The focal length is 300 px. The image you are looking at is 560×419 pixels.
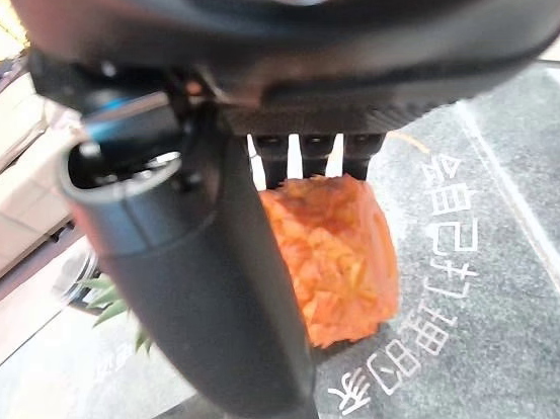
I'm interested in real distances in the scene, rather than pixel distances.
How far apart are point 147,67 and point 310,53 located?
0.084 ft

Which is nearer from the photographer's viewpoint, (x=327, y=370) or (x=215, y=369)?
(x=215, y=369)

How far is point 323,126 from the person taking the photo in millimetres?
70

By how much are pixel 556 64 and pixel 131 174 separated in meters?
0.21

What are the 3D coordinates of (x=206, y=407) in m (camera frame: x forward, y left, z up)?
(0.187, 0.046, -0.122)

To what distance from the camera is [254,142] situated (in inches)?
4.08

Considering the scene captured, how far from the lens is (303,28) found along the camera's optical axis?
1.78 inches

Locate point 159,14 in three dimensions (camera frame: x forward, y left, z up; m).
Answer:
(0.044, 0.017, 0.027)

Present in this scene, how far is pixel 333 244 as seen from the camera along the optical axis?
109mm

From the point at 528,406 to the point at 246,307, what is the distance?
117 mm

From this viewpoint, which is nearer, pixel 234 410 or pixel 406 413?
pixel 234 410

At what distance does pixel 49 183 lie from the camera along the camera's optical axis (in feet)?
3.96

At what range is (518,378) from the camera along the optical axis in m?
0.11

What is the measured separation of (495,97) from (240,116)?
0.568ft

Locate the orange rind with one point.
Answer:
(333,255)

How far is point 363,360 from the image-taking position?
14.0cm

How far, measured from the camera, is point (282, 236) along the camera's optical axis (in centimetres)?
10.9
